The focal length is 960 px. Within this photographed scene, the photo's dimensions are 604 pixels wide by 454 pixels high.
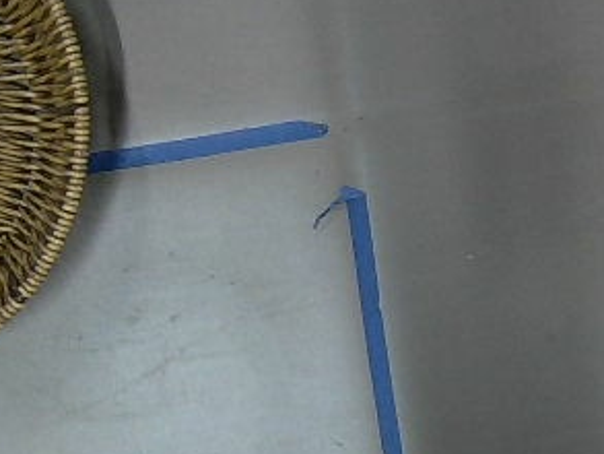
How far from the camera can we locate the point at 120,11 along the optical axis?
18.70 inches

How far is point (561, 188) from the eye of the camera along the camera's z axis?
1.526ft

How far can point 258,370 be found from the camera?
47.8 cm

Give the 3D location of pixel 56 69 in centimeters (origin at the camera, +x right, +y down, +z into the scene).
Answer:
(-11.2, -7.2, 45.3)

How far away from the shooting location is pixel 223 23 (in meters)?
0.47

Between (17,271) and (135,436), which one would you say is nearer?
(17,271)

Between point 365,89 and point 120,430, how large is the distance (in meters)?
0.21

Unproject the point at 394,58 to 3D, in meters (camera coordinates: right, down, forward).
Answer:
(0.045, -0.080, 0.468)

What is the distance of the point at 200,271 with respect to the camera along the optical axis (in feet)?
1.57

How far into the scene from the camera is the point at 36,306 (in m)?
0.48

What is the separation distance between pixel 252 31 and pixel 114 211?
110mm

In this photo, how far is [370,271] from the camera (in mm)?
473

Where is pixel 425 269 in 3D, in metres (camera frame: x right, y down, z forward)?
(0.061, 0.021, 0.471)

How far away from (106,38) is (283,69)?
8.7cm

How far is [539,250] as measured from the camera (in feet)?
1.53

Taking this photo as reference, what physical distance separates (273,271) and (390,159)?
8.0 centimetres

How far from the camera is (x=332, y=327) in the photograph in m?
0.47

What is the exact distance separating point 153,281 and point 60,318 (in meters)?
0.05

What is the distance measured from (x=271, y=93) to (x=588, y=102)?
153 mm
